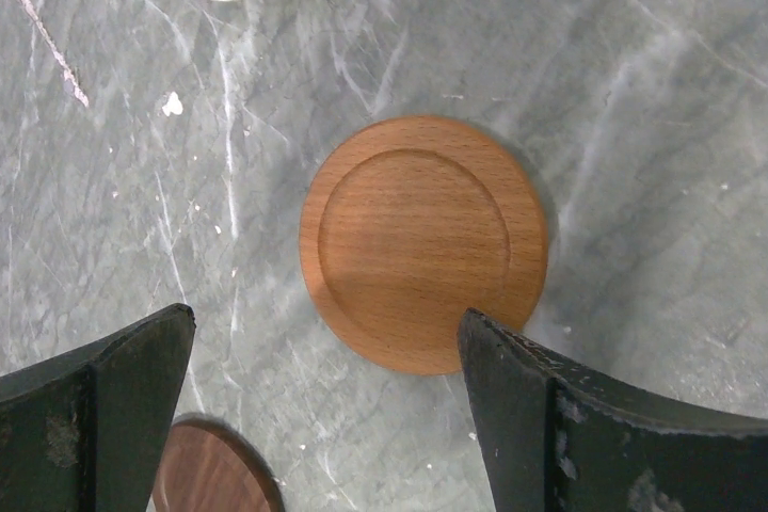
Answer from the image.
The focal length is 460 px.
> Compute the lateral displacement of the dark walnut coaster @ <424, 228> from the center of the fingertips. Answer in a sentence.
I'd say 0.033m right.
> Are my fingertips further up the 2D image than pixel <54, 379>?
Yes.
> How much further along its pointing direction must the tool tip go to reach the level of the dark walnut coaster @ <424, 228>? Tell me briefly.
Around 0.025m forward.
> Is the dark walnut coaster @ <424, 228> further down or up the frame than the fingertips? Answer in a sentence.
In the frame, the dark walnut coaster @ <424, 228> appears further up.
